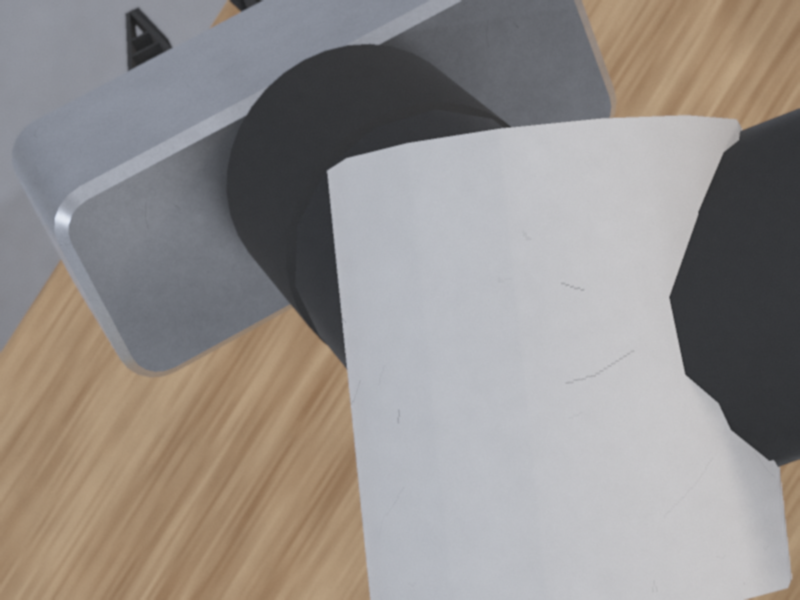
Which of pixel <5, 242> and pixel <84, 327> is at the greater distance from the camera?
pixel <5, 242>

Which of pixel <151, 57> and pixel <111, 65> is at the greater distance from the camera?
pixel <111, 65>

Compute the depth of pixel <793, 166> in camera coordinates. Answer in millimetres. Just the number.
393

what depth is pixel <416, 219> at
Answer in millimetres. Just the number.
394

